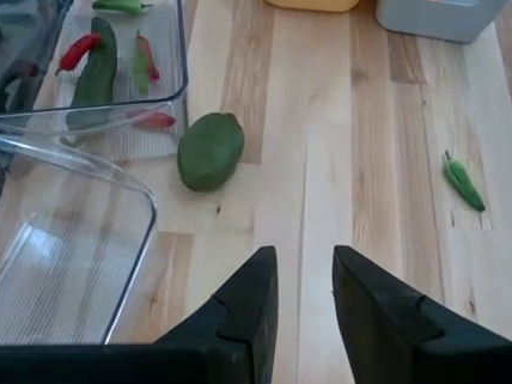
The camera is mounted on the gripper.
Please give the horizontal and the vertical move that line up the jaws with the red chili at (89, 41).
Options: left: 185 mm and up: 69 mm | right: 185 mm and down: 69 mm | left: 185 mm and down: 69 mm | right: 185 mm and up: 69 mm
Answer:
left: 185 mm and up: 69 mm
How far left/right must the TCP travel to sit in line with the grey bin at (452, 18)?
Options: right: 186 mm | left: 186 mm
Answer:
right: 186 mm
What's the approach distance from the fingertips to the grey bin at (452, 18)?
Options: 233 mm | 569 mm | 364 mm | 888 mm
Answer:
364 mm
In its own camera frame, must the tool tip rise or drop to point straight at the grey bin at (452, 18)?
Options: up | down
Answer:
up
Ignoring left-right and up-down, how far ahead of the fingers along the tool axis is the red chili at (89, 41)?
Options: 1926 mm | 563 mm | 1041 mm | 305 mm
Answer:
305 mm
